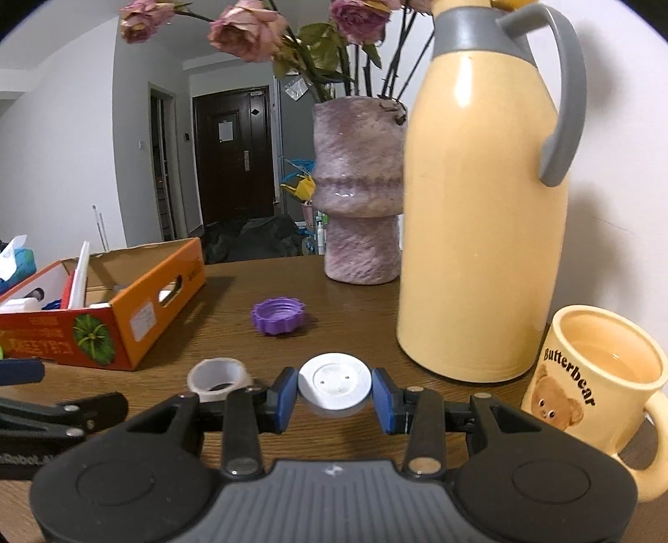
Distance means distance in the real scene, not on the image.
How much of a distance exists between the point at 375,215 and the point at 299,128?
2658mm

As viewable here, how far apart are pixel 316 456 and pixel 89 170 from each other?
306.4cm

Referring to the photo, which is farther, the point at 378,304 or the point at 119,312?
the point at 378,304

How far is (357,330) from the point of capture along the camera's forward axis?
1.016 ft

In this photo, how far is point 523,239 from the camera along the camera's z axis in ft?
0.566

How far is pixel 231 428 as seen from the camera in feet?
0.230

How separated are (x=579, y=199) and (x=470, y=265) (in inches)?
9.49

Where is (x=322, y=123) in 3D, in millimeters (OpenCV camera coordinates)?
(-15, -215, 330)

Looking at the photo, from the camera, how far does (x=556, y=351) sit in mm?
144

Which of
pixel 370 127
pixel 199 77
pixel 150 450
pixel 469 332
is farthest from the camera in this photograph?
pixel 199 77

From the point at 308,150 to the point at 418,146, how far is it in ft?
9.117

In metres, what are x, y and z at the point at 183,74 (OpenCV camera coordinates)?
(-2.177, -3.265, 3.175)

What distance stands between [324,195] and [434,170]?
0.199 metres

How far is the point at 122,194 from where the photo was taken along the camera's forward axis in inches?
86.49

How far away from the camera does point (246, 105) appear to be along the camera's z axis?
3.734 meters

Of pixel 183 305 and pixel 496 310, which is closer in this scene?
pixel 496 310

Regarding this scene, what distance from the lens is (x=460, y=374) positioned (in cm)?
22.4

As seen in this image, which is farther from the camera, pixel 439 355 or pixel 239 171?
pixel 239 171

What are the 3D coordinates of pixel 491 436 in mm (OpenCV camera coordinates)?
(38, 33, 64)

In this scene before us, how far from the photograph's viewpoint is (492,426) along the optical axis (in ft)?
0.226

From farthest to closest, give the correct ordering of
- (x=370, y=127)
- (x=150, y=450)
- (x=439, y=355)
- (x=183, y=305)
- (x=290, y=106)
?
(x=290, y=106) > (x=183, y=305) > (x=370, y=127) > (x=439, y=355) > (x=150, y=450)

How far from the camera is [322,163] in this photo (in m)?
0.353

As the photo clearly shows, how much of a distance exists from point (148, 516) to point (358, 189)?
353 millimetres
